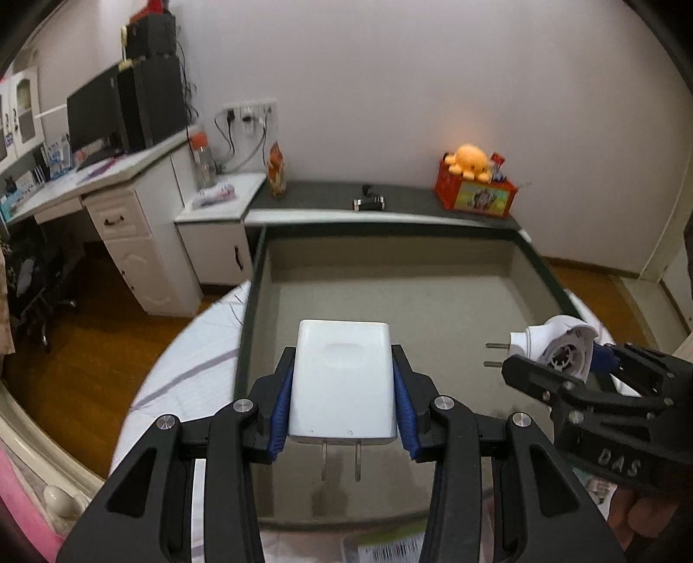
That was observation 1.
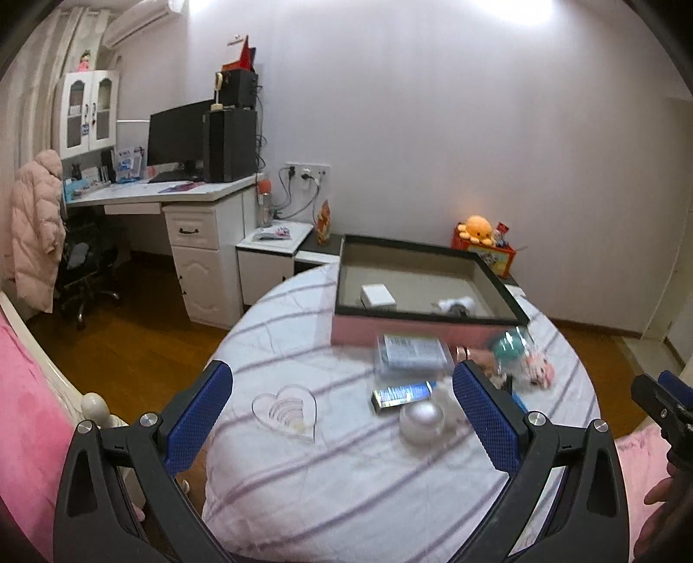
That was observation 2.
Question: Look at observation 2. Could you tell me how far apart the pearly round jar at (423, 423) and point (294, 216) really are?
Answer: The vector from the pearly round jar at (423, 423) to point (294, 216) has a length of 1.428 metres.

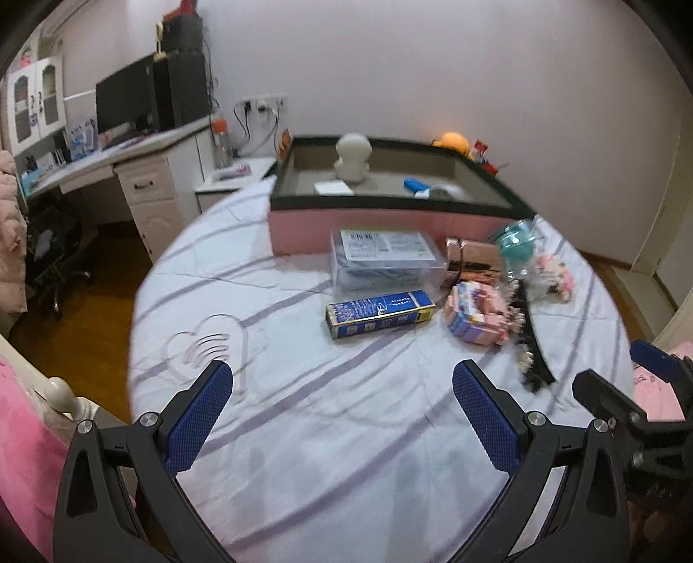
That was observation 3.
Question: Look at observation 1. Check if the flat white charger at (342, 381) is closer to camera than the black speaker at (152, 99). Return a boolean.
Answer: true

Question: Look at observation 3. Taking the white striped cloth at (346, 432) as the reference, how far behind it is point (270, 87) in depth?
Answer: Relative to the camera, point (270, 87) is deeper than the white striped cloth at (346, 432) by 0.888 metres.

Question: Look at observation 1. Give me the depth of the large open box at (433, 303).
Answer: The distance between the camera and the large open box at (433, 303) comes out to 0.247 metres.

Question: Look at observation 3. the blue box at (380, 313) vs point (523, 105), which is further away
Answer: Measured from the camera, the farther of the blue box at (380, 313) and point (523, 105) is point (523, 105).

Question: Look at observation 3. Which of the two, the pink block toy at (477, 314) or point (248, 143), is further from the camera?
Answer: As for the pink block toy at (477, 314) and point (248, 143), the farther away is point (248, 143).

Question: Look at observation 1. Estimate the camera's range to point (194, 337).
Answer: By my estimate, point (194, 337) is 0.211 metres from the camera.

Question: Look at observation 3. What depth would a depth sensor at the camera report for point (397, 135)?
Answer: The depth of point (397, 135) is 1.183 metres.

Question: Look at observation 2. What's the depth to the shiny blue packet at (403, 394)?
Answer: From where the picture was taken, the shiny blue packet at (403, 394) is about 0.257 metres away.

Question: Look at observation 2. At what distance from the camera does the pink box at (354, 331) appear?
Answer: The pink box at (354, 331) lies at roughly 0.320 metres from the camera.

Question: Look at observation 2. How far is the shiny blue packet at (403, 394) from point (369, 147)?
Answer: The distance of the shiny blue packet at (403, 394) from point (369, 147) is about 1.299 metres.

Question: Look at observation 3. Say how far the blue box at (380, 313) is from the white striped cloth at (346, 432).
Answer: A string stretched from the blue box at (380, 313) to the white striped cloth at (346, 432) would measure 0.083 metres.

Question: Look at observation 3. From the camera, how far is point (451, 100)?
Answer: Relative to the camera, point (451, 100) sits at a depth of 1.025 metres.

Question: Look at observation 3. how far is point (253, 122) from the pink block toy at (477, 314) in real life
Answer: The distance of the pink block toy at (477, 314) from point (253, 122) is about 1.395 metres.

